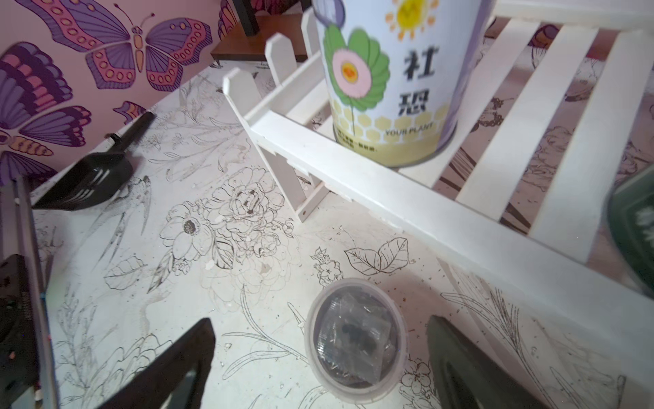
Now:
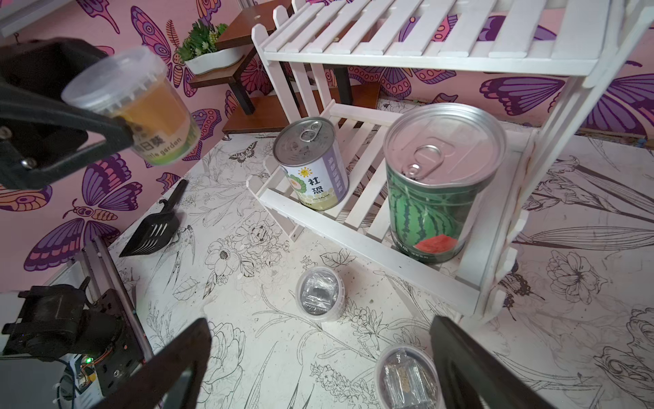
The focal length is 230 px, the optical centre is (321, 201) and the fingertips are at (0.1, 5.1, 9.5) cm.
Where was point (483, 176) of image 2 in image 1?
out of view
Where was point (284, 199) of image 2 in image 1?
[307, 133]
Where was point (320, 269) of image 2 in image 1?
[353, 283]
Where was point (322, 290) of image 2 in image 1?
[361, 333]
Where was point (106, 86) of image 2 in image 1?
out of view
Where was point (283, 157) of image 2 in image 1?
out of view
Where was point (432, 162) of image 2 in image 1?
out of view
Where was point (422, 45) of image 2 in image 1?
out of view
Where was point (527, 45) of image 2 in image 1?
out of view
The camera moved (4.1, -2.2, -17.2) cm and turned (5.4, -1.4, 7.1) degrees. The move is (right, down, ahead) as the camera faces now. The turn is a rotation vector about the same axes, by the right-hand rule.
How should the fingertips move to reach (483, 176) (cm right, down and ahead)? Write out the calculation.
Same point in image 1: out of view, so can't triangulate
Depth by eye ≈ 13.5 cm
Right of the camera = (x - centre x) · depth / focal length = (483 - 321) · 13.5 / 230 = 9.5 cm
Down from the camera = (y - centre y) · depth / focal length = (176 - 201) · 13.5 / 230 = -1.5 cm
From the fingertips = (right, down, depth) - fingertips = (9.5, -1.5, 13.5) - (0.1, 5.1, 9.5) = (9.4, -6.6, 4.0) cm
Would the fingertips close on that exact spot? no
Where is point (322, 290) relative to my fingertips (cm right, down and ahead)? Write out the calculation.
Same point in image 1: (361, 333)
Lens distortion: small
Without the rotation = (361, 333) rotated by (-5.4, 1.4, -7.1) degrees = (388, 357)
Shift in y = 357 - 290 = 67 px
Pixels from centre = 357 - 201 = 156 px
Depth = (focal length · move down - pixels from centre · move ahead) / shift = (230 · (-2.2) - 156 · (-17.2)) / 67 = (-506 - (-2683.2)) / 67 = 2177.2 / 67 = 32.5 cm
Right of the camera ≈ 0.1 cm
Down from the camera ≈ 11.8 cm
From the fingertips = (right, down, depth) - fingertips = (0.1, 11.8, 32.5) - (0.1, 5.1, 9.5) = (0.0, 6.7, 23.0) cm
Would the fingertips close on that exact spot? no
